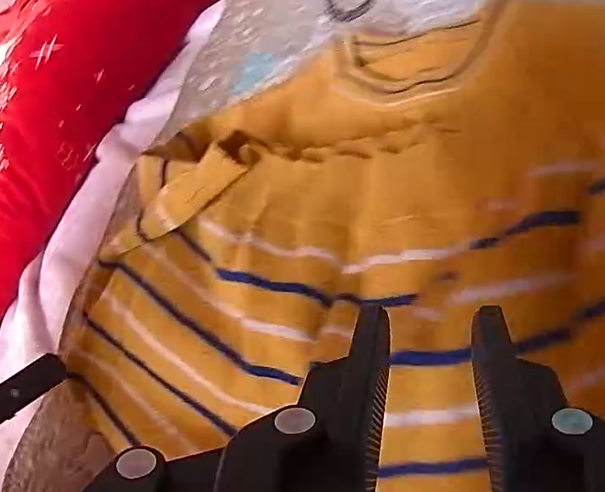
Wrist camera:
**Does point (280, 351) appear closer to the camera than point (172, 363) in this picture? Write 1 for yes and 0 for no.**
1

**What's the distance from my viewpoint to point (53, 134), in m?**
0.543 metres

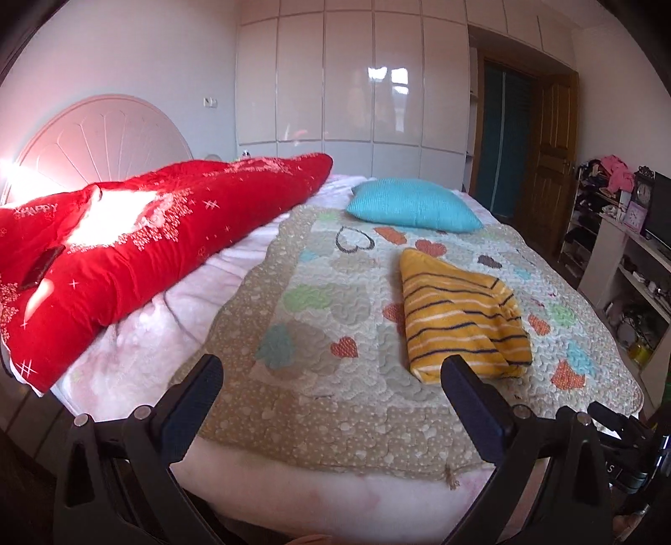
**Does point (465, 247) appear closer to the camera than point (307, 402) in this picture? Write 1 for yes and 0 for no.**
0

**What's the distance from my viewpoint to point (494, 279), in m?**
0.415 metres

